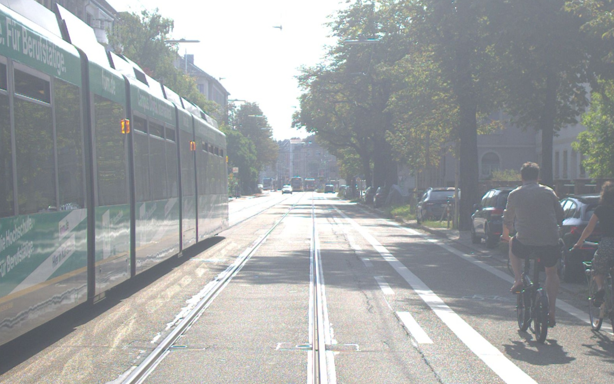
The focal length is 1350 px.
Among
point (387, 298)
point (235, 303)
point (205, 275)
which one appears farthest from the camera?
point (205, 275)

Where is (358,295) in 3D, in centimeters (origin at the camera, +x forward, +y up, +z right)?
(1899, -145, 72)

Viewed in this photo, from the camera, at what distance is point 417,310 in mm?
16743

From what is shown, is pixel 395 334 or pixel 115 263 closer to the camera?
pixel 395 334

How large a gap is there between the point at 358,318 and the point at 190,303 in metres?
2.81

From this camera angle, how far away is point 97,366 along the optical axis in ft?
37.7

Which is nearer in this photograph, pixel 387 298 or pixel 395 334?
pixel 395 334

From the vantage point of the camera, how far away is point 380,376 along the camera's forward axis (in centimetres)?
1105

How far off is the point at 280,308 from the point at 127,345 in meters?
3.81

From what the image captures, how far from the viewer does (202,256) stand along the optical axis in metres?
28.8

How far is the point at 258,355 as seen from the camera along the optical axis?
12.4 meters

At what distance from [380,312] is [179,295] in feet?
11.3

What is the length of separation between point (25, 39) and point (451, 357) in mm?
4700

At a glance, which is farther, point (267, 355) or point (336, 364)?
point (267, 355)

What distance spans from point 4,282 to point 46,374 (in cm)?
122

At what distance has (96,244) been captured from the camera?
14056 mm

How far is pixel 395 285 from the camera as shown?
830 inches

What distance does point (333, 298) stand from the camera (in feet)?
60.9

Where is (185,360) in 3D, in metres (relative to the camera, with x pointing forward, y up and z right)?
(11.90, -1.47, -1.07)

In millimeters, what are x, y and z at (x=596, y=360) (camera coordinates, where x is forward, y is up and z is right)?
(12638, -1575, 2720)

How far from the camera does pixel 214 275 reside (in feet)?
74.4

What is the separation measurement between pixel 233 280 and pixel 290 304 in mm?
4663

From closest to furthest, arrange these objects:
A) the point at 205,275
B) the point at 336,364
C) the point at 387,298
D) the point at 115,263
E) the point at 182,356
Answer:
the point at 336,364, the point at 182,356, the point at 115,263, the point at 387,298, the point at 205,275
